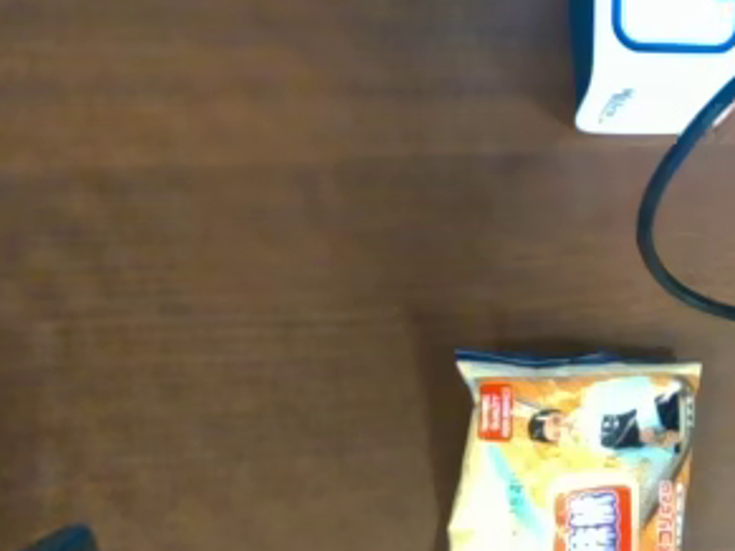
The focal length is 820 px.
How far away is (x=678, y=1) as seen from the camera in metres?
0.400

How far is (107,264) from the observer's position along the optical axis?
17.60 inches

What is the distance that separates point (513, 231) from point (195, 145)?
0.579 feet

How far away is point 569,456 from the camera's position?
406mm

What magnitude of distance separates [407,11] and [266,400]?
0.231 meters

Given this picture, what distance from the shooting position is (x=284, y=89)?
46.4cm

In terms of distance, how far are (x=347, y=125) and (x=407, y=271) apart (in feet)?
0.288

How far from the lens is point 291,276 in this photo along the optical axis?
447 millimetres

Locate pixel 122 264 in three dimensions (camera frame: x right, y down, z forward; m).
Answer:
(-0.122, -0.006, 0.447)

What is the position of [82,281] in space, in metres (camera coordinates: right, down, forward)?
(-0.140, 0.003, 0.445)

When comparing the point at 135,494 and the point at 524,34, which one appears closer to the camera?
the point at 135,494

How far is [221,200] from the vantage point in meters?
0.453

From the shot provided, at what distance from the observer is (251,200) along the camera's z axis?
0.454 meters

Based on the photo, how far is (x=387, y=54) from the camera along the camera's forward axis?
0.469 meters

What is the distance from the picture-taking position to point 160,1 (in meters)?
0.470

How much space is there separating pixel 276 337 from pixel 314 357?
0.072ft

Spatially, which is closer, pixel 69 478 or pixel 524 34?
pixel 69 478

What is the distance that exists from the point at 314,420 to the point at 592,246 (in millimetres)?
180

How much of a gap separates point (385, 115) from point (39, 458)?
0.246 meters

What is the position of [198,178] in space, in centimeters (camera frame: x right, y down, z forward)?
(-8.6, -5.1, 45.5)
